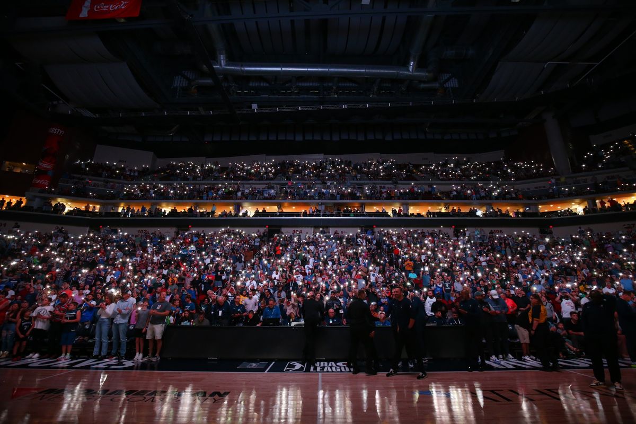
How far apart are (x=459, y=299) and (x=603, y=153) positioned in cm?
2880

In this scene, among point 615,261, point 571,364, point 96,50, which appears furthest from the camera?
point 96,50

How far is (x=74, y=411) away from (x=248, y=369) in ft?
9.47

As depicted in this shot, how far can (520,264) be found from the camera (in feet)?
45.1

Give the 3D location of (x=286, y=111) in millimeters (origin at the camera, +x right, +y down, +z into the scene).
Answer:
(-3000, -9555, 25844)

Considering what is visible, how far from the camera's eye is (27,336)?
22.0ft

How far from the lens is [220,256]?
16.9 m

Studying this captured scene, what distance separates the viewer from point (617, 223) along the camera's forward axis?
19812 mm

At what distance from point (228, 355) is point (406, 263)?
9.71 metres

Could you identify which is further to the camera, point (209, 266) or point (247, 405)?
point (209, 266)

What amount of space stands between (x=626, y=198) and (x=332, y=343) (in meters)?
29.6

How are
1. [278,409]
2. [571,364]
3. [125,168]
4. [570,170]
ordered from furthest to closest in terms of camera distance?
[125,168] → [570,170] → [571,364] → [278,409]

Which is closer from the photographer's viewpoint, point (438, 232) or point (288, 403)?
point (288, 403)

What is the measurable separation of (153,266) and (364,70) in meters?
20.7

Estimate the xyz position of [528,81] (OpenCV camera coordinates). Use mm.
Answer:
(18010, -11151, 23281)

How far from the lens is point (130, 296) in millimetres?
7129

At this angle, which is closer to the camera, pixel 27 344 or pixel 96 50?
pixel 27 344

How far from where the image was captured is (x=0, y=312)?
6914mm

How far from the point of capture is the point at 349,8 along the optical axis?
1978 cm

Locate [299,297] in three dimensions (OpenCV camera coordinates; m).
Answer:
(-0.57, 2.64, 8.43)

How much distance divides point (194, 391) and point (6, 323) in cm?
611

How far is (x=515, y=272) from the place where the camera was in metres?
13.0

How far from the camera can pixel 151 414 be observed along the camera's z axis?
3621mm
